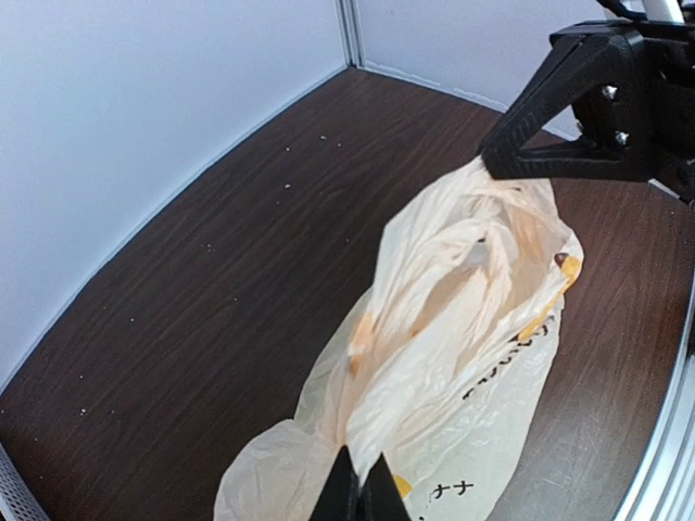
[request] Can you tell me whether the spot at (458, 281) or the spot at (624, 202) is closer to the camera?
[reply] Pretty sure it's the spot at (458, 281).
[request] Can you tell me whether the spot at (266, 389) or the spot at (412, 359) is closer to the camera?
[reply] Pretty sure it's the spot at (412, 359).
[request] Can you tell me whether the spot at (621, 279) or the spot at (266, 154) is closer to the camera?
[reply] Pretty sure it's the spot at (621, 279).
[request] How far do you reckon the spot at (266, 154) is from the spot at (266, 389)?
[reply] Roughly 36.7 cm.
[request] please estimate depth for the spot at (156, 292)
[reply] It's about 43.2 cm away.
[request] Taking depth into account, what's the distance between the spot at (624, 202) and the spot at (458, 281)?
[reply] I'd say 44.7 cm.
